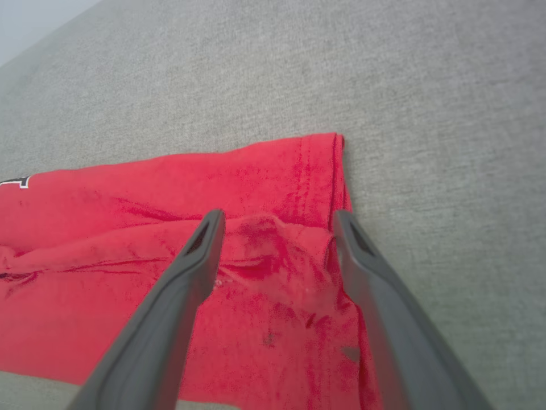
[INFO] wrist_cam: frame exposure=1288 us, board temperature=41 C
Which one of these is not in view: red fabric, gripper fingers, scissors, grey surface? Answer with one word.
Scissors
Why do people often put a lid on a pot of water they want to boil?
To keep heat in
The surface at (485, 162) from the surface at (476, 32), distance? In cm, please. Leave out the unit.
7.1
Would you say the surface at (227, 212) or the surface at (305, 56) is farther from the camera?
surface at (305, 56)
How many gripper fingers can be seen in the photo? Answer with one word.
Two
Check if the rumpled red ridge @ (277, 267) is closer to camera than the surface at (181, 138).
Yes.
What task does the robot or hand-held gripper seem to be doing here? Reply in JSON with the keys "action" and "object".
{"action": "folding or gripping", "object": "red cloth"}
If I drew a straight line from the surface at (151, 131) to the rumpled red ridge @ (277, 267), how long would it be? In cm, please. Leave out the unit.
13.8
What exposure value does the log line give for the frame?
The log line gives a frame exposure of 1288 us.
